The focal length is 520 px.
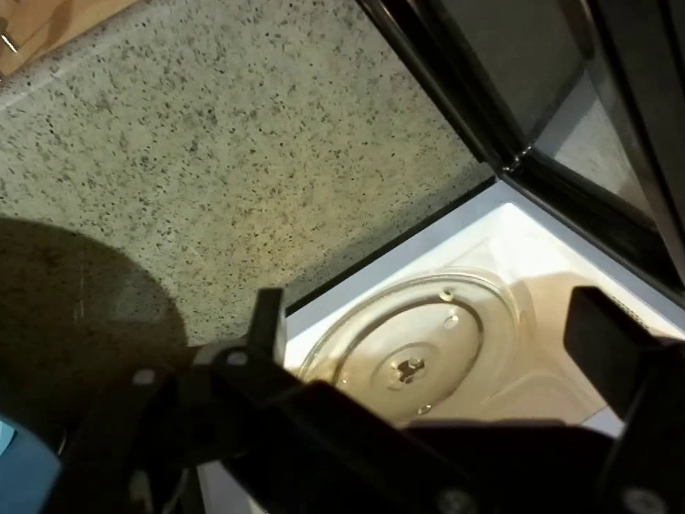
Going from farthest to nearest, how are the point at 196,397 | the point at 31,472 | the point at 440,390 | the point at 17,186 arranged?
the point at 440,390 > the point at 31,472 > the point at 17,186 > the point at 196,397

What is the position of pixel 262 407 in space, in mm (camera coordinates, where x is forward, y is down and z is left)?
(95, 27, 15)

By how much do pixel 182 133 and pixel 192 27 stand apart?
0.08 metres

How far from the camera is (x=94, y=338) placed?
1.538 feet

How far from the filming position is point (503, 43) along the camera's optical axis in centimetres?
37.4

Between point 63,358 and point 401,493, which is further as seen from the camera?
point 63,358

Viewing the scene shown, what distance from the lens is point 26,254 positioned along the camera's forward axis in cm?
40.1

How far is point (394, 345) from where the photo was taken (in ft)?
1.82

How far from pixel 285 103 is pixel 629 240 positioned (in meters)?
0.31

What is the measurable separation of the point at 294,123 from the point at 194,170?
0.295ft

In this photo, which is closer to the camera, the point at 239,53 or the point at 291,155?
the point at 239,53

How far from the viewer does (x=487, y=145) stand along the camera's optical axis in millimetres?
503

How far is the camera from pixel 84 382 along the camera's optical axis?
0.49m

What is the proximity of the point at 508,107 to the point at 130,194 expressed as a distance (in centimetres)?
32.0

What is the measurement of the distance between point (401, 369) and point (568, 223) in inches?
9.13

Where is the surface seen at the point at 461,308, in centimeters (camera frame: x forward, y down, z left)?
(56.0, 5.4, -12.6)

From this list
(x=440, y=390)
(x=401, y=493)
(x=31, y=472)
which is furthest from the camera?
(x=440, y=390)

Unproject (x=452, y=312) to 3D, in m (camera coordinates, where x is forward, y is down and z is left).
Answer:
(0.560, 0.059, -0.117)

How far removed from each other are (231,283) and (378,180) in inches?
6.74

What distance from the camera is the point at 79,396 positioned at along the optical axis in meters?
0.50

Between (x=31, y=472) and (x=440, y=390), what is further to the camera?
(x=440, y=390)

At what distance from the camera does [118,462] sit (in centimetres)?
8.3

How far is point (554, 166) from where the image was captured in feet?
1.59
